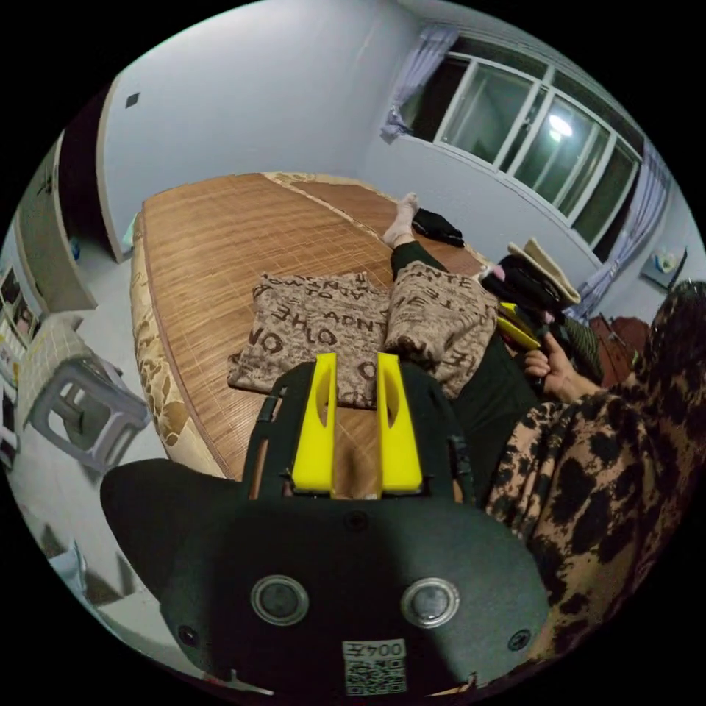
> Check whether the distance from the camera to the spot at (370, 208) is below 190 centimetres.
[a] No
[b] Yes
[b] Yes
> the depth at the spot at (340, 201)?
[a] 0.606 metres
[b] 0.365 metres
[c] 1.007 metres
[c] 1.007 metres
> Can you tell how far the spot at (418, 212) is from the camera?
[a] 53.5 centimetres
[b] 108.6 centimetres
[b] 108.6 centimetres
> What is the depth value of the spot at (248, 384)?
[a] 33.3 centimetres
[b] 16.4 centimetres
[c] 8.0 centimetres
[a] 33.3 centimetres
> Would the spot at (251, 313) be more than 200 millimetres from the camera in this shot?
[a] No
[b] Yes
[b] Yes
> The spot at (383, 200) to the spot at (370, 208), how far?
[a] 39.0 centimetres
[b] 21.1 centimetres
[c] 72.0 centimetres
[a] 39.0 centimetres
